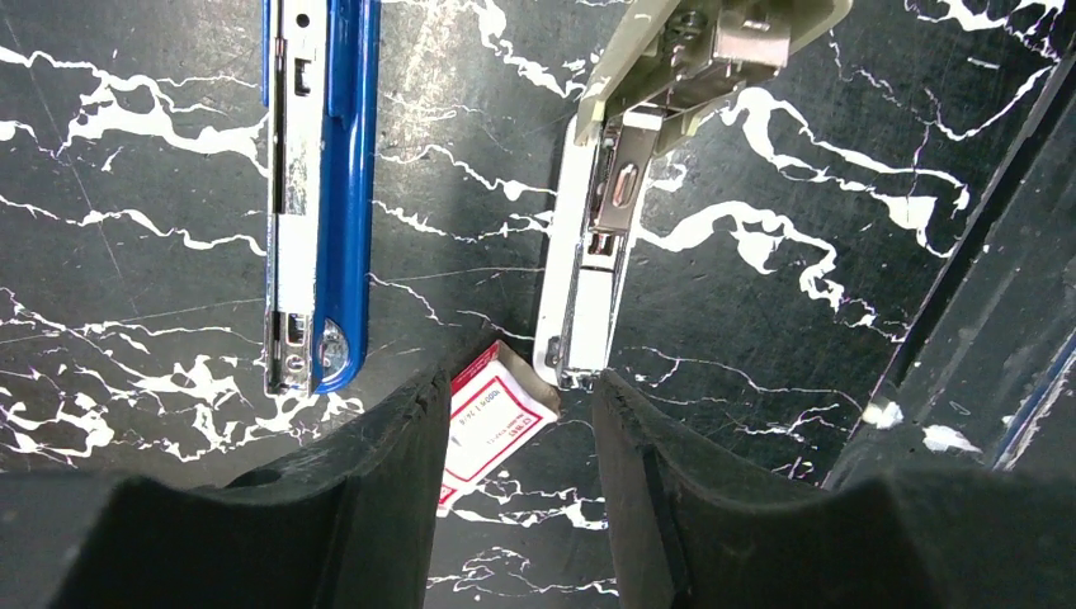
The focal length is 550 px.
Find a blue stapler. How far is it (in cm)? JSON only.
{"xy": [319, 32], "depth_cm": 15.8}
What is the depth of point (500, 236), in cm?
20.7
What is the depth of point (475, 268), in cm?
21.1
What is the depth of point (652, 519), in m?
0.078
